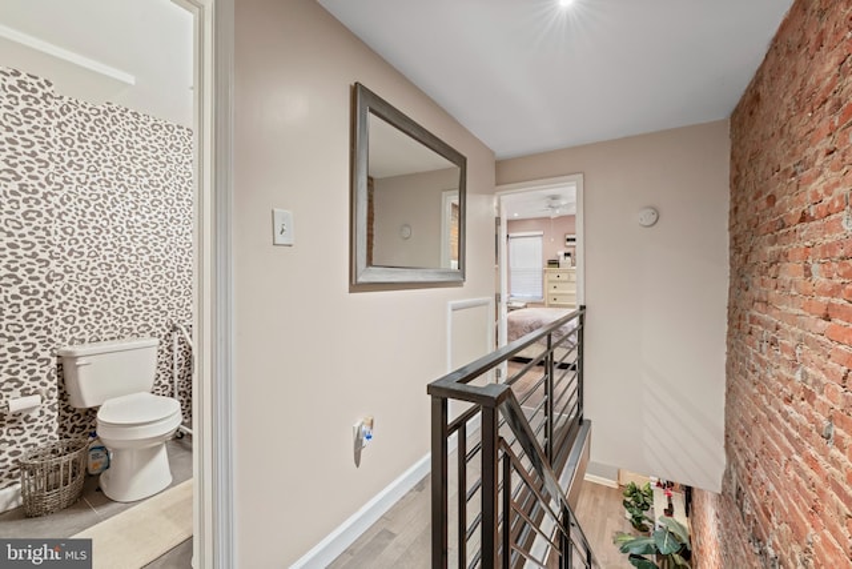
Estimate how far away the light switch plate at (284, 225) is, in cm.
128.7
